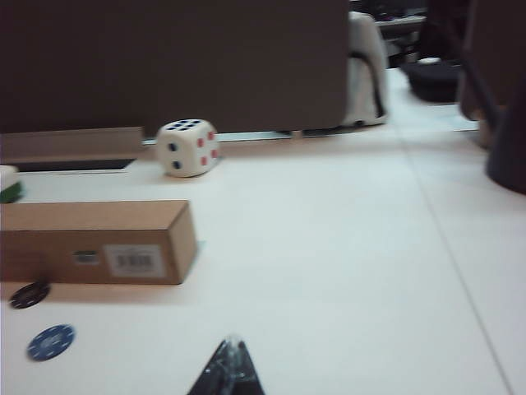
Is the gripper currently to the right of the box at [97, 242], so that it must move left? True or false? true
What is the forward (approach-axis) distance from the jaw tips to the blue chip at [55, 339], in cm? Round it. Around 15 centimeters forward.
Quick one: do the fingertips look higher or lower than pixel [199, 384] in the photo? The fingertips are higher in the photo.
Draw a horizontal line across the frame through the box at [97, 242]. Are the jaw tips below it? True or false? True.
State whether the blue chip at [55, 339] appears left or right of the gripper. Left.
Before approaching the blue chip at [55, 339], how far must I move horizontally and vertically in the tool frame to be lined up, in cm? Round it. Go 18 centimeters left and 20 centimeters down.
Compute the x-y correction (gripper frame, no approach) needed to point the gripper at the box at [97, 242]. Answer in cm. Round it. It's 17 centimeters left and 16 centimeters down.
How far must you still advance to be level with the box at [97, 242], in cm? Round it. 23 centimeters or so.
